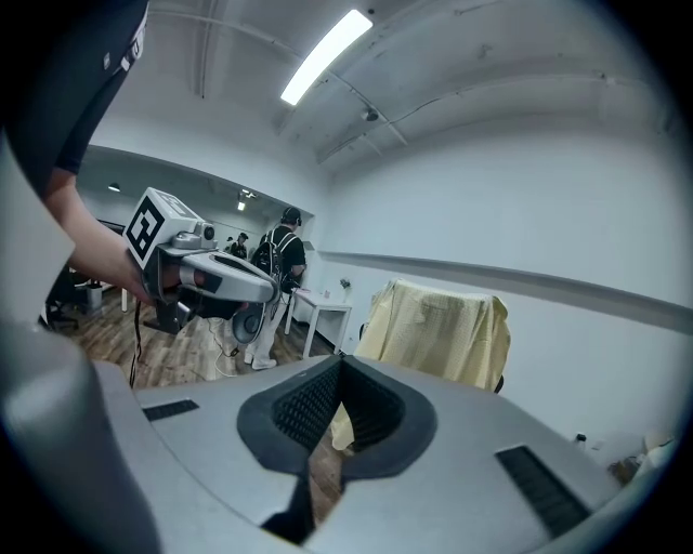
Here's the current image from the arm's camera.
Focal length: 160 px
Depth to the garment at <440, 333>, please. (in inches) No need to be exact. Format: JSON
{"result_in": 14}
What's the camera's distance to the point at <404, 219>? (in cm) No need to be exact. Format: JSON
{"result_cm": 169}
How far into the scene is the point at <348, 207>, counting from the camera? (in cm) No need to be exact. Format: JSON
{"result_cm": 251}
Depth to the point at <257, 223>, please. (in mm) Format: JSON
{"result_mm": 5473}
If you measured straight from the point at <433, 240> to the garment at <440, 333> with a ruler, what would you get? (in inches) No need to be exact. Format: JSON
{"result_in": 51}
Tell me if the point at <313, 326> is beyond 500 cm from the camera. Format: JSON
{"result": false}
